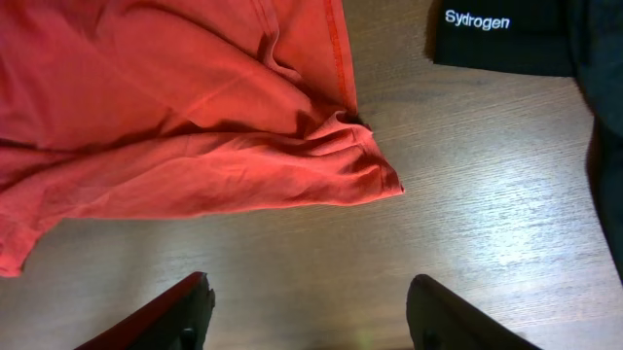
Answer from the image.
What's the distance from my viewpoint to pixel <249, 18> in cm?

26.6 centimeters

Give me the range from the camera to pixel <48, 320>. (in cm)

44.2 centimeters

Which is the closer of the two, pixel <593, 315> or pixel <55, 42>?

pixel <55, 42>

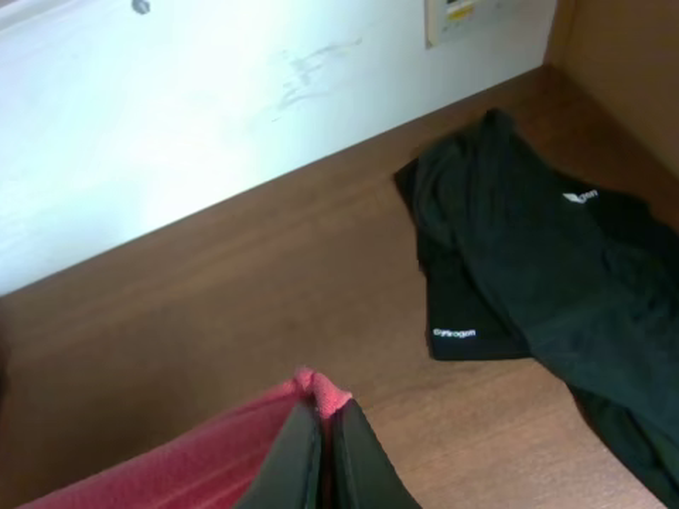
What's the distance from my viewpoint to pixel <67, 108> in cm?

55.1 centimeters

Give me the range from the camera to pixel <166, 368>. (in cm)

63.7 centimeters

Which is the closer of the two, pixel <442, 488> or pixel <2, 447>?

pixel <442, 488>

